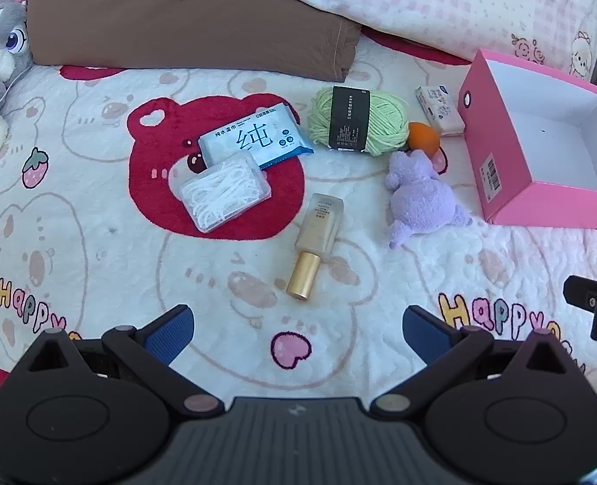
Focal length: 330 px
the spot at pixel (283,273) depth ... 0.34 m.
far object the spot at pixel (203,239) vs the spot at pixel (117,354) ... The spot at pixel (203,239).
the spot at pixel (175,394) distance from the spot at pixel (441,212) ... 0.33 m.
